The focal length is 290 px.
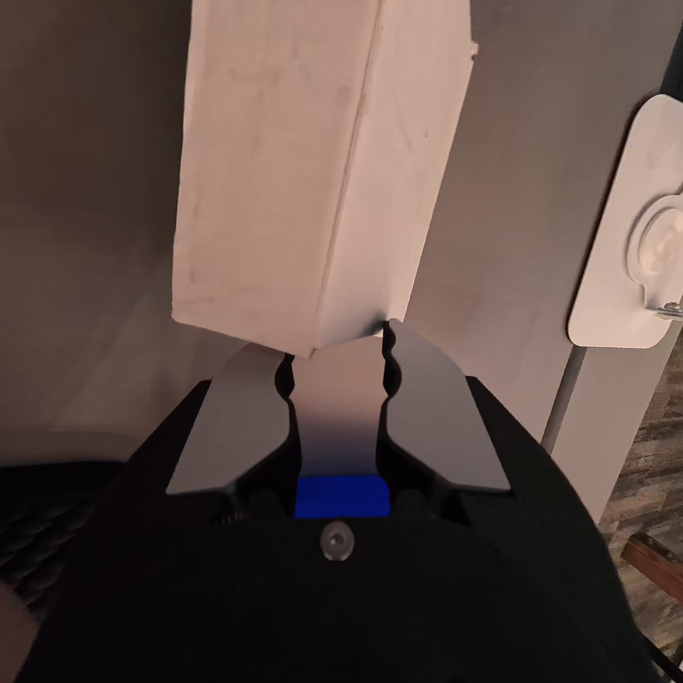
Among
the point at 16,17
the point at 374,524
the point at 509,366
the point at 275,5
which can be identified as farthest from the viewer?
the point at 509,366

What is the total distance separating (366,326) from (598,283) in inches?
11.90

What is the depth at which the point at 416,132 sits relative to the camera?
0.110m

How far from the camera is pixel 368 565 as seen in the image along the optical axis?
1.86 inches

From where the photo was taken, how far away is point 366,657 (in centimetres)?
3.8

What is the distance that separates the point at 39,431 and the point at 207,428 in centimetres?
19.4

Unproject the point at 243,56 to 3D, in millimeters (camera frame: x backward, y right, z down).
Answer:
(-77, -26, -77)

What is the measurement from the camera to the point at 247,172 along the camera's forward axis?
8.2 centimetres

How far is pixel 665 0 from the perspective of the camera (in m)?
0.227

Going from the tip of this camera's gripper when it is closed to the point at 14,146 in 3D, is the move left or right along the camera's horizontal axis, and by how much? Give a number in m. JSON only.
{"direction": "left", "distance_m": 0.165}

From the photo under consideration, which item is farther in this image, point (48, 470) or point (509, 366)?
point (509, 366)

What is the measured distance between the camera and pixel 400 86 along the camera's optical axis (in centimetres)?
8.7

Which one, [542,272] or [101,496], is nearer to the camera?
[101,496]

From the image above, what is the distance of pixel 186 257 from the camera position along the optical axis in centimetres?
9.1

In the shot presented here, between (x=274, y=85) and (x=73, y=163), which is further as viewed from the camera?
(x=73, y=163)

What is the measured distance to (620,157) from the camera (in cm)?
25.7

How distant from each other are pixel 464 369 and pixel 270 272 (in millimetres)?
237

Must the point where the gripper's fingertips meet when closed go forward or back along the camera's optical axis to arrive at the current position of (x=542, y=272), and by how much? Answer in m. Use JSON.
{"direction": "forward", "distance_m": 0.123}

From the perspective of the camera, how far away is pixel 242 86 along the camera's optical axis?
0.258ft

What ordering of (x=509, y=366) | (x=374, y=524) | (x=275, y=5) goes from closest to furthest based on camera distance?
(x=374, y=524) < (x=275, y=5) < (x=509, y=366)

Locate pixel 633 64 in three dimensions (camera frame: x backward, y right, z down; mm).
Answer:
(-235, 239, -227)

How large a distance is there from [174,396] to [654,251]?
0.458m

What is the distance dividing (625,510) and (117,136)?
299.2 centimetres

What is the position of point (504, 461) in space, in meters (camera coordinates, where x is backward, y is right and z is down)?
(-0.068, 0.039, 0.028)

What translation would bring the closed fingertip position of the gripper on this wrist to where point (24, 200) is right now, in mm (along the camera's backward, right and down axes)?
(-7, -167, -68)

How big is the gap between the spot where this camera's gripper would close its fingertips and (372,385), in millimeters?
116

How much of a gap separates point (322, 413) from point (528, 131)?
0.916 ft
